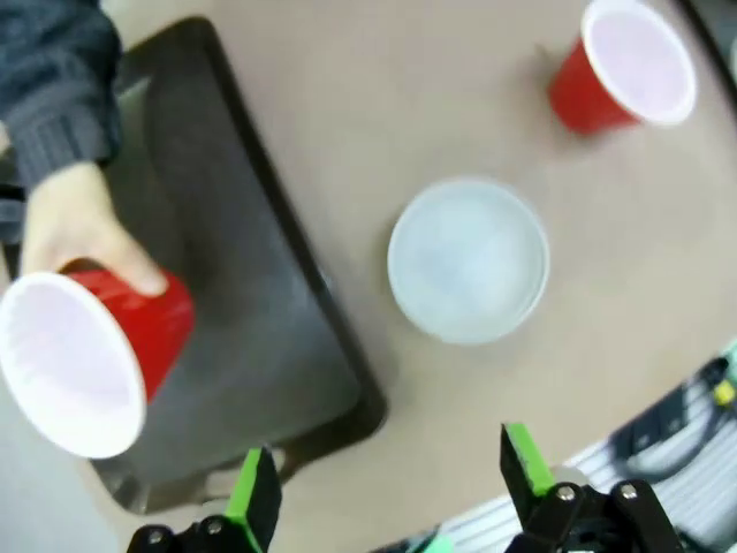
Prompt: what is distance of the spot at [410, 327] to the camera
(a) 2.356 meters
(b) 1.230 meters
(c) 0.335 meters
(d) 0.642 meters
Response: c

Prompt: What's the distance from my viewpoint to the spot at [319, 55]?
(a) 0.159 meters
(b) 0.082 meters
(c) 0.309 meters
(d) 0.599 meters
Response: c

Prompt: Camera-to-spot at [223, 462] range?
(a) 0.176 meters
(b) 0.598 meters
(c) 1.104 meters
(d) 0.324 meters
Response: d

Prompt: For the log: distance between the spot at [549, 110] and the spot at [319, 55]?
(a) 0.211 meters
(b) 0.403 meters
Response: a

Prompt: depth from camera for the spot at [357, 35]
(a) 0.512 meters
(b) 0.844 meters
(c) 0.310 meters
Response: c

Prompt: From where this photo was taken, how far away is the spot at [549, 110]?
(a) 0.717 meters
(b) 0.333 meters
(c) 1.546 meters
Response: b

Prompt: dist the spot at [433, 45] to the spot at [410, 327]?
(a) 0.345 meters
(b) 0.172 meters
(c) 0.244 meters
(d) 0.121 meters
Response: c

Prompt: What's the distance between the spot at [357, 35] and the spot at [476, 323]?
(a) 0.264 meters
(b) 0.138 meters
Response: a

